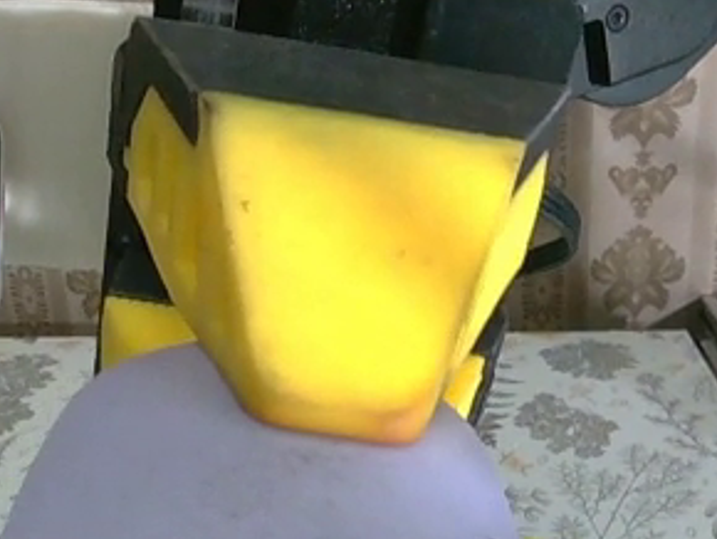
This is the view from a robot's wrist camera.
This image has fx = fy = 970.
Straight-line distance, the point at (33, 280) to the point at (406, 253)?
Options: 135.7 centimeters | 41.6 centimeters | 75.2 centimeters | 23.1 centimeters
75.2 centimeters

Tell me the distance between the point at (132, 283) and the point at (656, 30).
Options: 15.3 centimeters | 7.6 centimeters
15.3 centimeters

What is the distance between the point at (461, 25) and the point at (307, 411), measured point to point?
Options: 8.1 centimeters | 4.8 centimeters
8.1 centimeters

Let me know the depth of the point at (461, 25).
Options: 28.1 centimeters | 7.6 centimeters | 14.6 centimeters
14.6 centimeters

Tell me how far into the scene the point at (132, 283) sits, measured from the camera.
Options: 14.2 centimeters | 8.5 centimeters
14.2 centimeters

